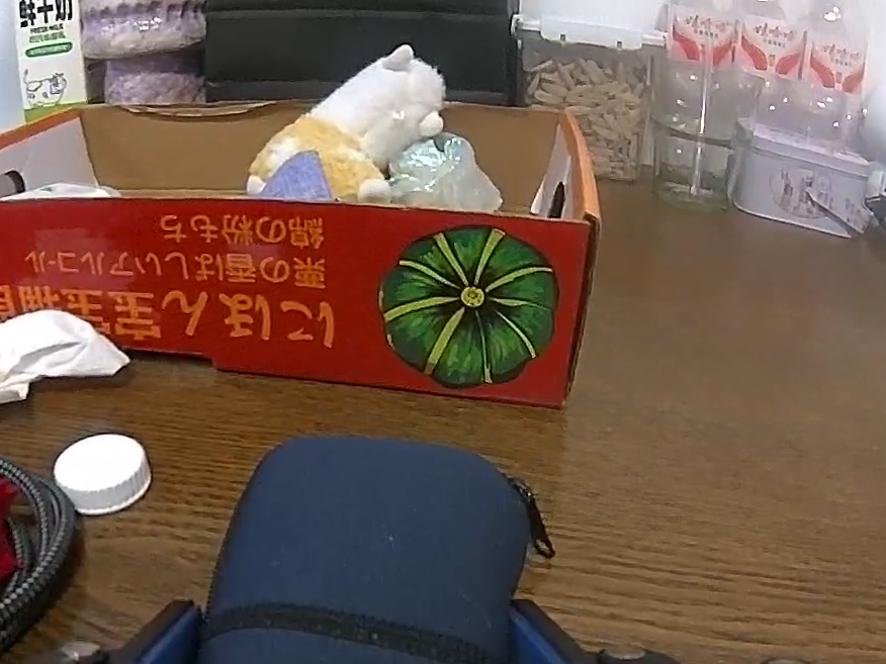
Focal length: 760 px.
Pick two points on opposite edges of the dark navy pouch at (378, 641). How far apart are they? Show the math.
True size ≈ 5.4 cm
Endpoints: (207, 618), (510, 660)
Size in pixels = √((510 - 207)² + (660 - 618)²) = 306 px
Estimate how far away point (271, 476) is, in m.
0.160
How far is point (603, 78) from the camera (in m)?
0.502
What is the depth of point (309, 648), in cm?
12.0
